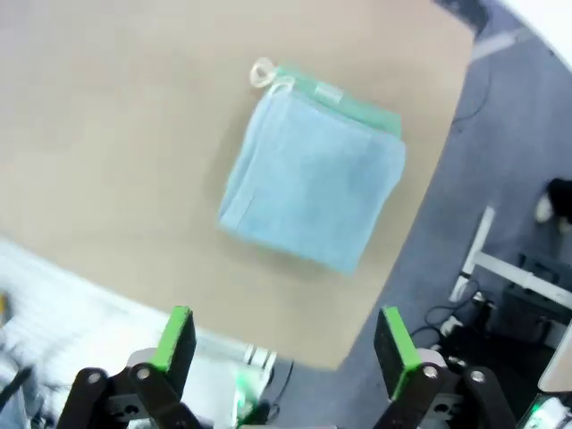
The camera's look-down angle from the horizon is 79°.
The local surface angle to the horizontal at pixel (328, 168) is 4°.
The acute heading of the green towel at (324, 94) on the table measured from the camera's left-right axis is 22°.
